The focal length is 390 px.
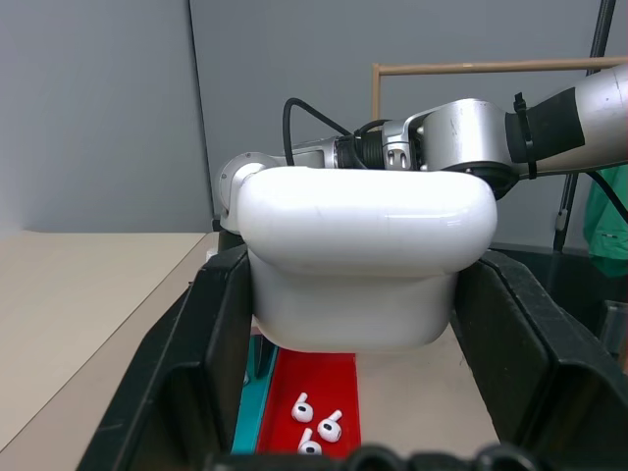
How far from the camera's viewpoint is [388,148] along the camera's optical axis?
0.993ft

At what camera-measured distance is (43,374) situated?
37.2cm

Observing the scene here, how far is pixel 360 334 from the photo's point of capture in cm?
9.3

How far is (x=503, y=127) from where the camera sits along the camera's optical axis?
0.282 meters

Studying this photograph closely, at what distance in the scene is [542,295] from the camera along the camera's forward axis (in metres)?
0.069

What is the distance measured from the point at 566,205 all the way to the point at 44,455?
1364 millimetres

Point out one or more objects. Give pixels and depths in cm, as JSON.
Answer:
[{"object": "white case", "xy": [362, 259], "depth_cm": 7.6}]

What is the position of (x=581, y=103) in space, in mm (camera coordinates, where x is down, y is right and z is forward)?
(-92, 181, 256)

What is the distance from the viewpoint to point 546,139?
270 millimetres

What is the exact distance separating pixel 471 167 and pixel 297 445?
0.237m

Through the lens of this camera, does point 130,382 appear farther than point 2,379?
No

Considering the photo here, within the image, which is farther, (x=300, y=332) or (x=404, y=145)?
(x=404, y=145)

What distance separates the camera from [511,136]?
0.917 feet

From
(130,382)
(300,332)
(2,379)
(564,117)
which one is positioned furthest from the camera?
(2,379)

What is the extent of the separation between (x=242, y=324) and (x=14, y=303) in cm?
57.4

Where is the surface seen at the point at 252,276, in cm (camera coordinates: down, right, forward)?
(0.9, -1.5, 9.2)

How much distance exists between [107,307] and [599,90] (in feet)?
1.793

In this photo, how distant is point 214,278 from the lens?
80 millimetres
